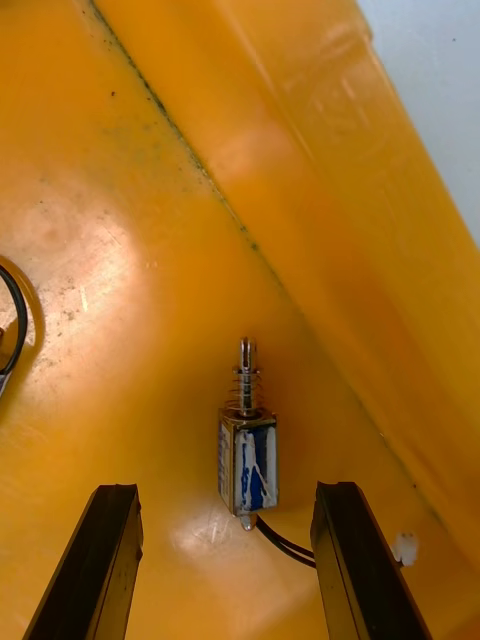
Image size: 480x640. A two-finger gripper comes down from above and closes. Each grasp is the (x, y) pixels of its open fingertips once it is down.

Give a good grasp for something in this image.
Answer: [[197, 462], [293, 455]]

